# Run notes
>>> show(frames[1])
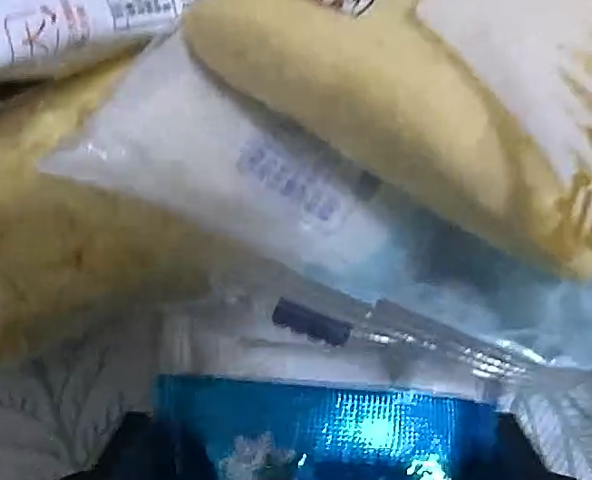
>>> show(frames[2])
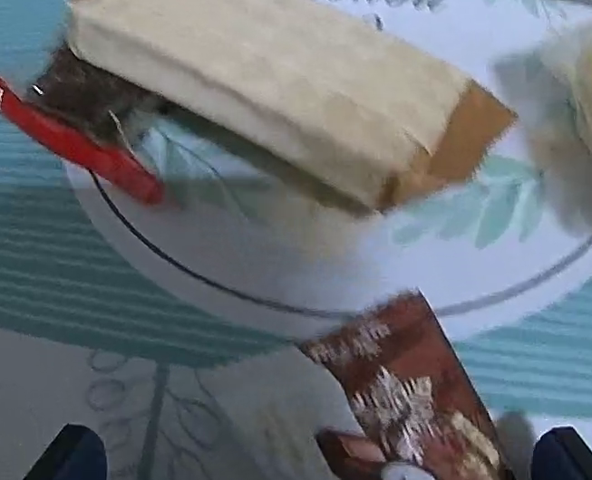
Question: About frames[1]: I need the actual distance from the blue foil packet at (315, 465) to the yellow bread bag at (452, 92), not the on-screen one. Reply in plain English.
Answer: The vector from the blue foil packet at (315, 465) to the yellow bread bag at (452, 92) has a length of 71 millimetres.

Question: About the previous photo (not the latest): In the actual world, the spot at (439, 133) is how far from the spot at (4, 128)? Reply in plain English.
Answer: The spot at (439, 133) and the spot at (4, 128) are 88 millimetres apart.

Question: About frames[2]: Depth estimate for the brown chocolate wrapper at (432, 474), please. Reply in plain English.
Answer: From where the picture was taken, the brown chocolate wrapper at (432, 474) is about 100 millimetres away.

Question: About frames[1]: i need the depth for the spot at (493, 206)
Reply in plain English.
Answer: The z-distance from the camera to the spot at (493, 206) is 96 millimetres.

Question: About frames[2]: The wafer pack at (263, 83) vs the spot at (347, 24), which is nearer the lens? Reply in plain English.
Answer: Of the two, the wafer pack at (263, 83) and the spot at (347, 24), the one nearest the camera is the wafer pack at (263, 83).

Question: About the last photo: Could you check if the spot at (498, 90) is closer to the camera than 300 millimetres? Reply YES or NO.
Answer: YES

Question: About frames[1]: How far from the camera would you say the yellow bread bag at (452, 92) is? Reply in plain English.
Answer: The camera is separated from the yellow bread bag at (452, 92) by 96 millimetres.

